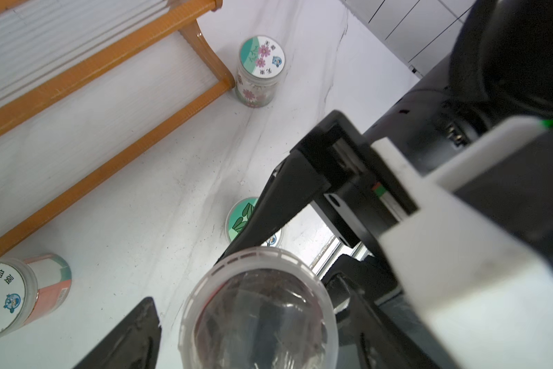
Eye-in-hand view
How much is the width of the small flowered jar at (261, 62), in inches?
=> 2.9
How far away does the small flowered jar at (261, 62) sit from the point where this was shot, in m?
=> 0.376
